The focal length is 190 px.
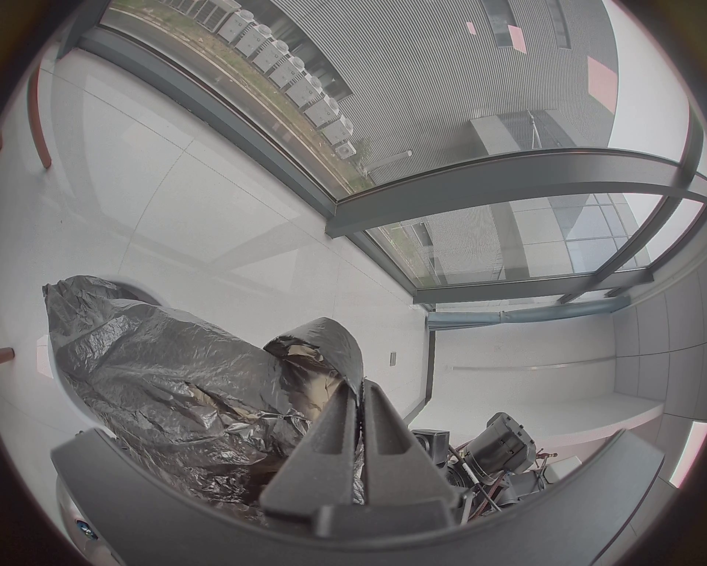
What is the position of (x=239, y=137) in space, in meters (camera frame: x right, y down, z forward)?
(-0.371, -0.478, 0.475)

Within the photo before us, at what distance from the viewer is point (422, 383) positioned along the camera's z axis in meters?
2.397

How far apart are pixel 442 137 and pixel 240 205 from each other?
713 mm

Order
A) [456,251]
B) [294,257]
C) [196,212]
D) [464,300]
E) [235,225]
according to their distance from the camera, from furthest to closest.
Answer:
[464,300], [456,251], [294,257], [235,225], [196,212]

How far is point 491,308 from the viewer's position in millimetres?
2164

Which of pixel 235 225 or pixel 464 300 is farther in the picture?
pixel 464 300

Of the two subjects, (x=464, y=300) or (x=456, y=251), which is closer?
(x=456, y=251)

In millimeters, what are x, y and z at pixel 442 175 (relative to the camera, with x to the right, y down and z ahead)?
(342, -403, 620)

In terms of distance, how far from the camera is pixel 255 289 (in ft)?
1.885

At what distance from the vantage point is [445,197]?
59.6 cm

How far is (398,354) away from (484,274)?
1.020 m

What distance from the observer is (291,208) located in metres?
0.712

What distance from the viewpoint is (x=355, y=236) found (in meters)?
1.037

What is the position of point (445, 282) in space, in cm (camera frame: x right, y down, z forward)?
(89.1, -0.6, 169.6)

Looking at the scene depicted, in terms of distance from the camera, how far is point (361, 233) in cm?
107.5

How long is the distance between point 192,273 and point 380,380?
131.1cm

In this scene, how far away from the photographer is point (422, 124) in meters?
0.483

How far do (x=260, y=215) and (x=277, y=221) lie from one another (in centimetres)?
7.3

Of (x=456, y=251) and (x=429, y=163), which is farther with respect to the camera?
(x=456, y=251)

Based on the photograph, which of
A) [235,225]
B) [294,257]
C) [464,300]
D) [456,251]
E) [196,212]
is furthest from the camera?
[464,300]

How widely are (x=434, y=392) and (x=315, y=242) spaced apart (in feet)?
9.198

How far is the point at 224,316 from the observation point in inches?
18.94

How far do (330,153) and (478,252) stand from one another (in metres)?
1.109
